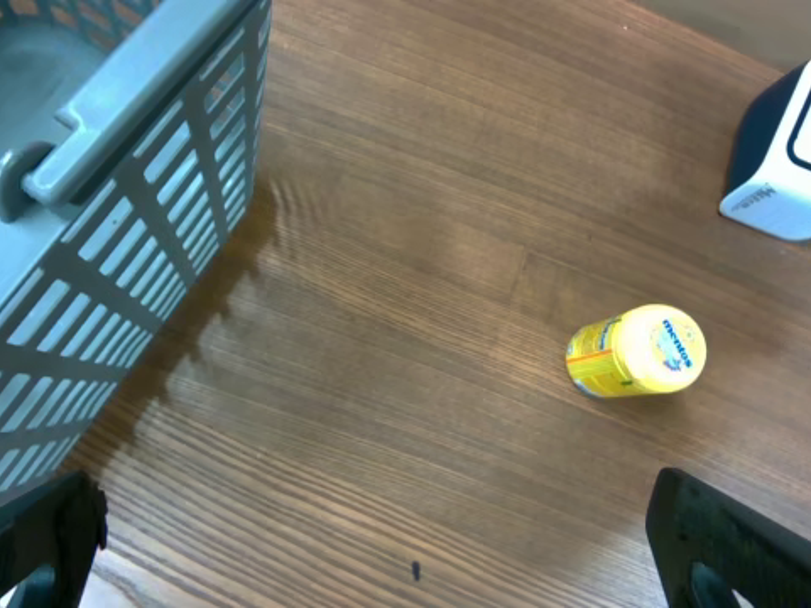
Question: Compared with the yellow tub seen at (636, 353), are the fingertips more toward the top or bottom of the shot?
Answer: bottom

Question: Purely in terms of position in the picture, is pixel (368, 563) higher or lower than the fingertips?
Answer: lower

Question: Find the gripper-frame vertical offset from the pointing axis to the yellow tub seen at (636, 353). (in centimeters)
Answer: down by 10.6

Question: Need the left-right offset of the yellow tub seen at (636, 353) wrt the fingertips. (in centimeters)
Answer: right by 16.4

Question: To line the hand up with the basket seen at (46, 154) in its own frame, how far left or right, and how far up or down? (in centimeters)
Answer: left by 7.6 / up by 4.8

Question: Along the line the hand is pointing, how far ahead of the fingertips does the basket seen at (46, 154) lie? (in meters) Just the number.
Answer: 0.058

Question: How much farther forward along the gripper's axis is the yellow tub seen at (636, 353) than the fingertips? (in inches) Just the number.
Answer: 8.8

